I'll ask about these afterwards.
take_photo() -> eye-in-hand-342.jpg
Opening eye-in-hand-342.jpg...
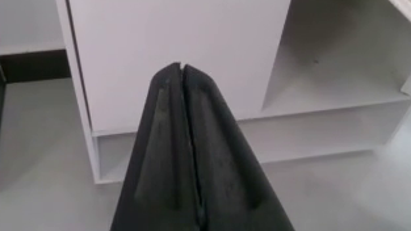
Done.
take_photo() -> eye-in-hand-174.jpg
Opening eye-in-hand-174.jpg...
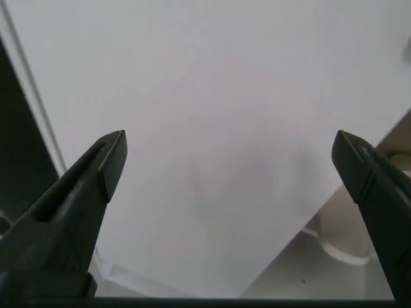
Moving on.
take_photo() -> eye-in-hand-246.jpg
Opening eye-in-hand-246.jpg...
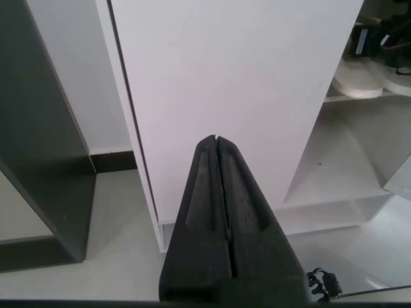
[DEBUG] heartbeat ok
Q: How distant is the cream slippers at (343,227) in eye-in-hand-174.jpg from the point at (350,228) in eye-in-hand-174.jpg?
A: 0.3 in
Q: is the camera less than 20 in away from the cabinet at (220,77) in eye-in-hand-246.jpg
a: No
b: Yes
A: b
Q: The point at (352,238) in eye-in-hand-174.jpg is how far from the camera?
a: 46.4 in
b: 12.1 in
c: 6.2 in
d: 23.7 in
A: b
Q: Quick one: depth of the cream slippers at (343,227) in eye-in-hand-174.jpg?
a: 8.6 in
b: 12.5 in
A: b
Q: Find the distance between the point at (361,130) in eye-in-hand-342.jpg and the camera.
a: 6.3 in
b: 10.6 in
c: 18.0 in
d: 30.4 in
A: d
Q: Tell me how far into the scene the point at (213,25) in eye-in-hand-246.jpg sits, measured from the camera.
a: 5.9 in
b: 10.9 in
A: b
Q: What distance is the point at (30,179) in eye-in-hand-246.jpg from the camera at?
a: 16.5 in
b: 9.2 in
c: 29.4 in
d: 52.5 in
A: a
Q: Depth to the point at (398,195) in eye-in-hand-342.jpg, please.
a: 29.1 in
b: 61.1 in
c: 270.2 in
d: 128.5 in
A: a
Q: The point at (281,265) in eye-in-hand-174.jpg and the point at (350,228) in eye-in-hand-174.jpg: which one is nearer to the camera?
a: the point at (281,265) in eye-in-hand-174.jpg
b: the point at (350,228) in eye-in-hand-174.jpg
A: b
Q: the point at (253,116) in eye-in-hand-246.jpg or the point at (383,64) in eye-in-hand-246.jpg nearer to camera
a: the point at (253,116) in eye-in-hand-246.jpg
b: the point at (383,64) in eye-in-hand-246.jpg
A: a
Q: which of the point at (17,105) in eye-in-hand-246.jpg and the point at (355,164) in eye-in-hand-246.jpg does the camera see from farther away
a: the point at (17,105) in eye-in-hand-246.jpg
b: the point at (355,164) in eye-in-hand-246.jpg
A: b
